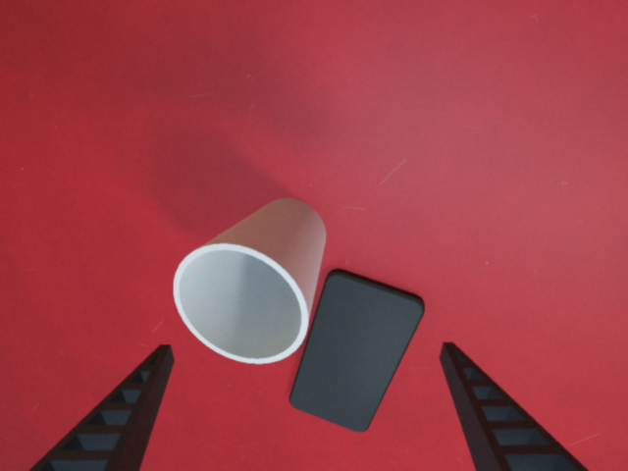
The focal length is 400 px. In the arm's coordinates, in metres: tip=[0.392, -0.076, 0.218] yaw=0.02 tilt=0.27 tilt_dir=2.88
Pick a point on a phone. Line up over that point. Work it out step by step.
Phone: pixel (354, 348)
Spot straight below the gripper: (359, 211)
Error right in the picture ≈ 0.003 m
Error up in the picture ≈ -0.104 m
Picture right, in the arm's axes = (cos(yaw), sin(yaw)) = (cos(0.02), sin(0.02)) = (1.000, 0.020)
Picture up, in the arm's axes = (-sin(yaw), cos(yaw)) = (-0.020, 1.000)
Move = error right × picture right + error up × picture up = 0.003 × (1.000, 0.020) + (-0.104) × (-0.020, 1.000) = (0.005, -0.104) m
New position = tip + move = (0.392, -0.076) + (0.005, -0.104) = (0.397, -0.180) m
Distance to move = √(0.005² + (-0.104)²) = 0.104 m
Lined up before moving (within 0.02 m)? 0.104 ≥ 0.02, so no
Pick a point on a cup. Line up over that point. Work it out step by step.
Cup: pixel (249, 288)
Spot straight below the gripper: (359, 211)
Error right in the picture ≈ -0.060 m
Error up in the picture ≈ -0.042 m
Picture right, in the arm's axes = (cos(yaw), sin(yaw)) = (cos(0.02), sin(0.02)) = (1.000, 0.020)
Picture up, in the arm's axes = (-sin(yaw), cos(yaw)) = (-0.020, 1.000)
Move = error right × picture right + error up × picture up = -0.060 × (1.000, 0.020) + (-0.042) × (-0.020, 1.000) = (-0.059, -0.043) m
New position = tip + move = (0.392, -0.076) + (-0.059, -0.043) = (0.333, -0.119) m
Distance to move = √((-0.059)² + (-0.043)²) = 0.073 m
Lined up before moving (within 0.02 m)? 0.073 ≥ 0.02, so no
